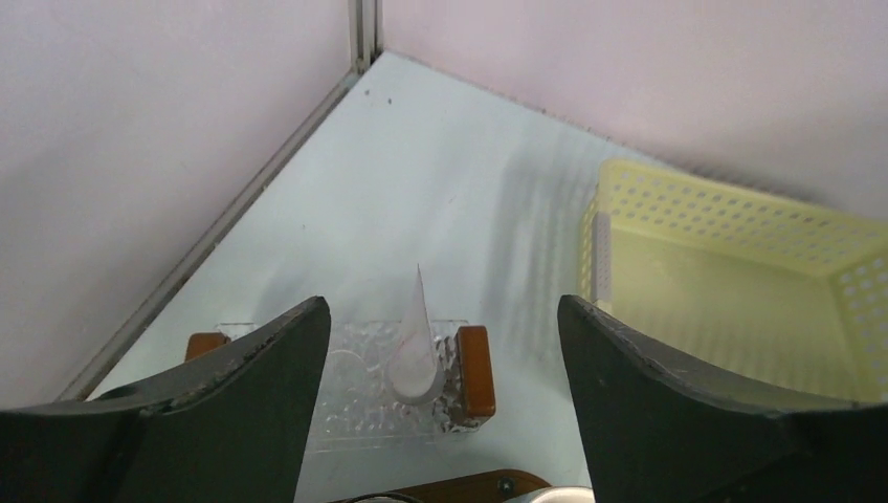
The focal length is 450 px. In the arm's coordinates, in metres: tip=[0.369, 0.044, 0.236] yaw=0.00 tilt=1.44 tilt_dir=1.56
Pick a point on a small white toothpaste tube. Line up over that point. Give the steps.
Small white toothpaste tube: pixel (419, 351)
Going straight down, the gripper lands at: (412, 420)
Gap right in the image ≈ -0.002 m
Gap up in the image ≈ 0.015 m
Image right, in the arm's axes = (cos(yaw), sin(yaw)) = (cos(0.00), sin(0.00)) = (1.000, 0.000)
Image up, in the arm's axes = (-sin(yaw), cos(yaw)) = (0.000, 1.000)
Move = gap right × image right + gap up × image up = -0.002 × (1.000, 0.000) + 0.015 × (0.000, 1.000) = (-0.002, 0.015) m
Goal = tip + move = (0.369, 0.044) + (-0.002, 0.015) = (0.367, 0.059) m
Distance to move = √((-0.002)² + 0.015²) = 0.015 m
Lined up before moving (within 0.02 m)? 0.015 < 0.02, so yes
